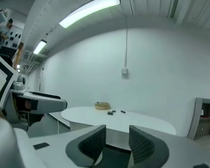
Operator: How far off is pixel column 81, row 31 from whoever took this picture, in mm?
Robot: Maybe 1635 mm.
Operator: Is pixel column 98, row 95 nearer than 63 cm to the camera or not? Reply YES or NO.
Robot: NO
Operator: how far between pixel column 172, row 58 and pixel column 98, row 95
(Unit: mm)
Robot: Estimated: 1268 mm.
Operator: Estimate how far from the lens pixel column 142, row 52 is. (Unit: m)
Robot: I'd estimate 0.882 m.
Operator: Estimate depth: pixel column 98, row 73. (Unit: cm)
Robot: It's 117.2 cm away.
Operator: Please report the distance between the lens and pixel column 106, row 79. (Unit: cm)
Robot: The camera is 108.8 cm from pixel column 106, row 79.
